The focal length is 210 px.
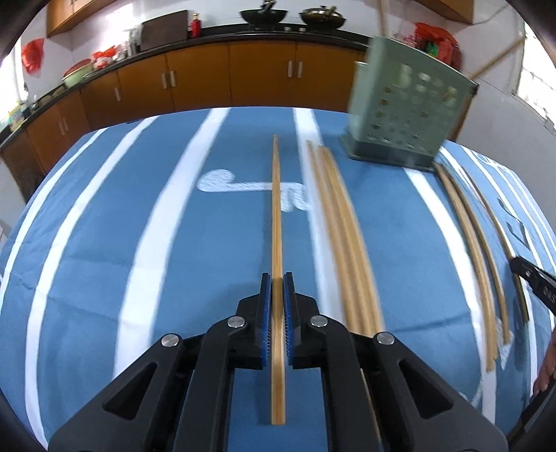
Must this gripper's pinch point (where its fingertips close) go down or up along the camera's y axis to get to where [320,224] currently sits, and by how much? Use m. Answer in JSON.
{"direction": "up", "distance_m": 0.036}

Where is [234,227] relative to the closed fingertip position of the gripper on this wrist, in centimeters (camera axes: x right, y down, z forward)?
(-3.2, -3.4, 3.0)

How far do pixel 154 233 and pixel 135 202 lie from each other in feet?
0.171

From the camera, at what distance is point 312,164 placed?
0.707 feet

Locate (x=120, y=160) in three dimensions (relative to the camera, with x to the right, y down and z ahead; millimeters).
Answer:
(-209, -88, 221)

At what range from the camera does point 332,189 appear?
188 mm

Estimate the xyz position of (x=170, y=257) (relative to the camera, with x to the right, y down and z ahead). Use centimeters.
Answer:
(-7.7, 2.3, 14.0)

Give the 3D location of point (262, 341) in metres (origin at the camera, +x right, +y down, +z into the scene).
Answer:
(-0.005, 0.040, 0.066)

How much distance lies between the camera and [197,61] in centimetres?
91.2

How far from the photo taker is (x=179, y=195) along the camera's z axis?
18.0cm

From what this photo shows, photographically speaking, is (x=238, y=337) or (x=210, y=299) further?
(x=210, y=299)

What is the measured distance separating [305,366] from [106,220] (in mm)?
204

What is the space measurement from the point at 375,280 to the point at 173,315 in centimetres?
13.6

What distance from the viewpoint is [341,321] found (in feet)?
0.387

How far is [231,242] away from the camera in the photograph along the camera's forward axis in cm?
15.1

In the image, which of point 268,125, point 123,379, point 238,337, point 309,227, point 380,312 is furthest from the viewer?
point 268,125

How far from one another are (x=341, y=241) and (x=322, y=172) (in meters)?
0.082

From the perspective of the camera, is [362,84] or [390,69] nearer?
[390,69]

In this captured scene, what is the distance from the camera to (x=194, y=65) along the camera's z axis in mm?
932

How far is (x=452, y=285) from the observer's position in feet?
0.427

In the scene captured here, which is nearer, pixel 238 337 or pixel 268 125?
pixel 238 337

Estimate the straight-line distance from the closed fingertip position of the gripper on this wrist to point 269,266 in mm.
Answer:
14

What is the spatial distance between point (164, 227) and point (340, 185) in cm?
15.8

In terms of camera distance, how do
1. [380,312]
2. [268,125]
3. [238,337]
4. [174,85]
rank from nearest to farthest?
[238,337] < [380,312] < [268,125] < [174,85]

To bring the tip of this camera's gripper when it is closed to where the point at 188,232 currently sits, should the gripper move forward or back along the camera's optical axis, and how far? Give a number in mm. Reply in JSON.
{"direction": "forward", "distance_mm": 24}

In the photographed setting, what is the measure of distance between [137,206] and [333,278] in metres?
0.180

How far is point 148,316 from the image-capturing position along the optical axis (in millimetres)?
111
